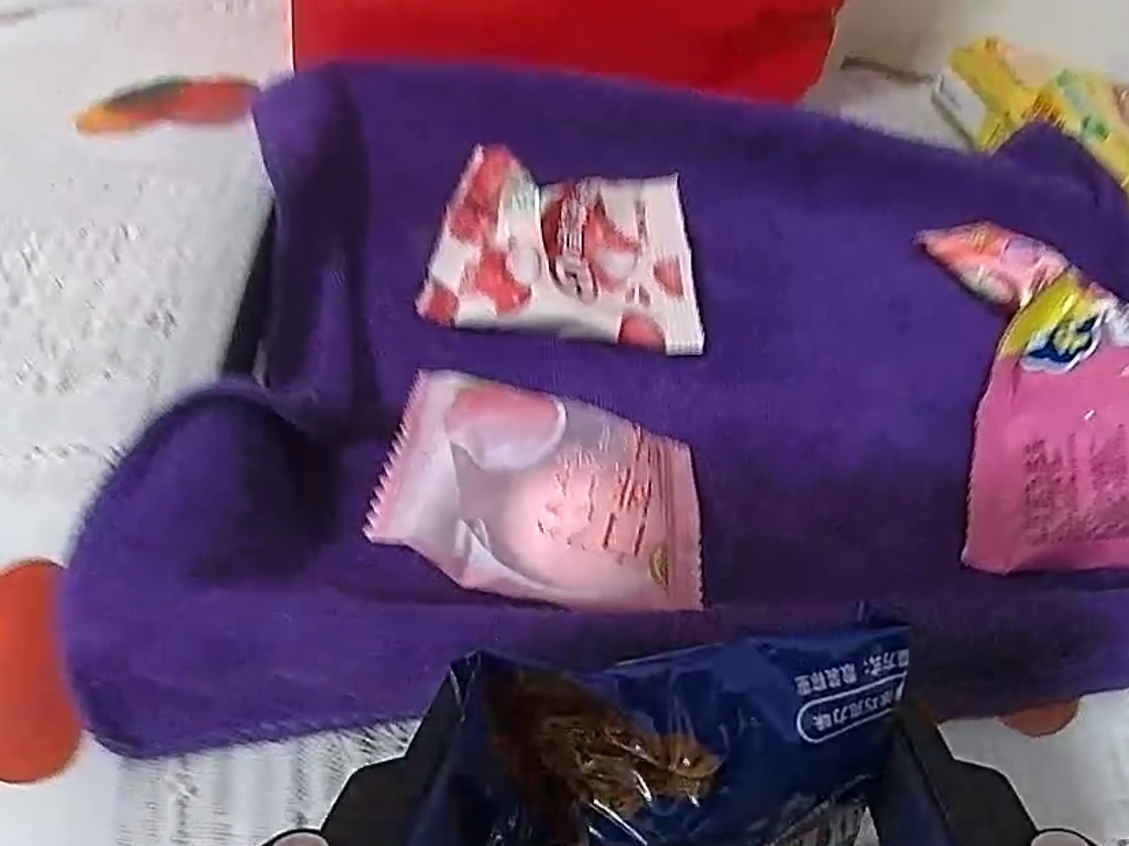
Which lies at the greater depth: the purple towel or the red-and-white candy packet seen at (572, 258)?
The red-and-white candy packet is further.
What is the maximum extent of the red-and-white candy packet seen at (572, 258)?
I'd say 2.9 inches.
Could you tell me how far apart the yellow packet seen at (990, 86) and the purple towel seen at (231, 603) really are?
Just about 16.3 inches.
